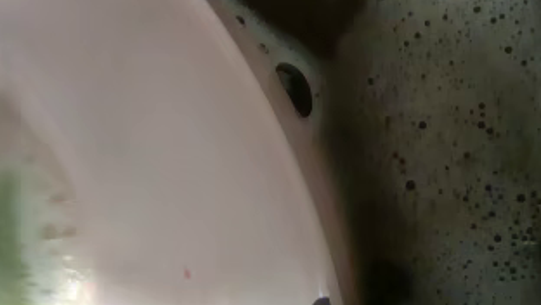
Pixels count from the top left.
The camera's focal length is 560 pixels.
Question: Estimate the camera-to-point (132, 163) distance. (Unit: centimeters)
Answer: I'd say 12.2 centimetres.

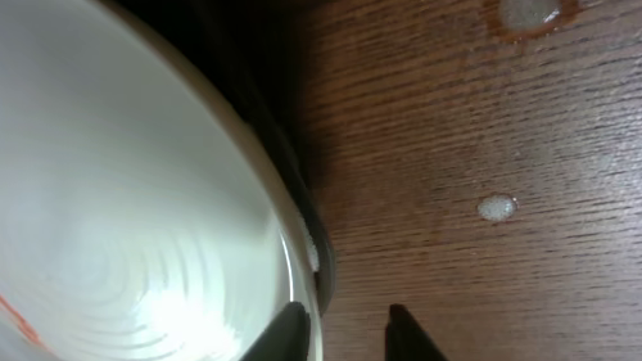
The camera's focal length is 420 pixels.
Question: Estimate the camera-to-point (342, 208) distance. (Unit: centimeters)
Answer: I'd say 12.5 centimetres.

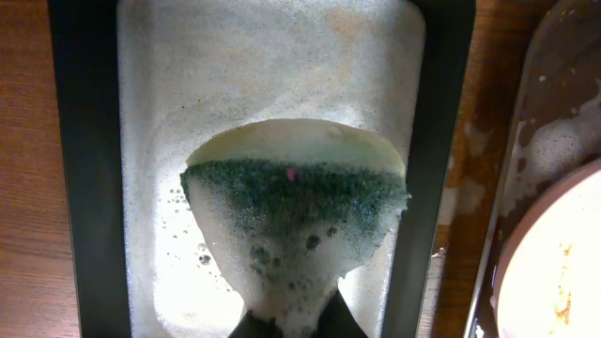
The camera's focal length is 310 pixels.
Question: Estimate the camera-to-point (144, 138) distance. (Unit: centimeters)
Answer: I'd say 18.6 centimetres.

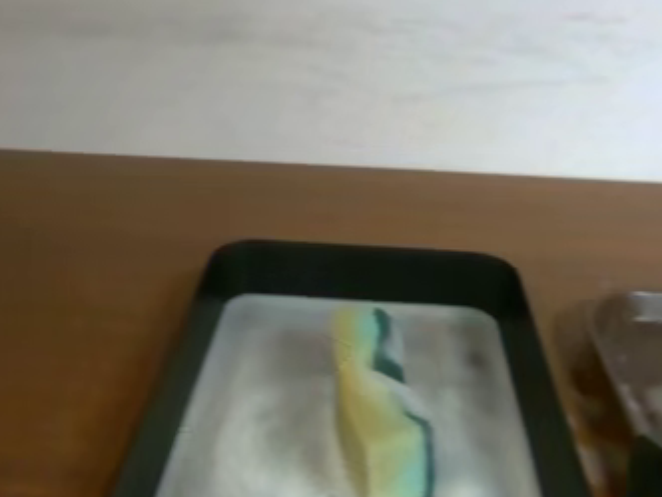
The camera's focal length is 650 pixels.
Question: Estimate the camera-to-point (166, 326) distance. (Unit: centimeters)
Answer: I'd say 40.3 centimetres.

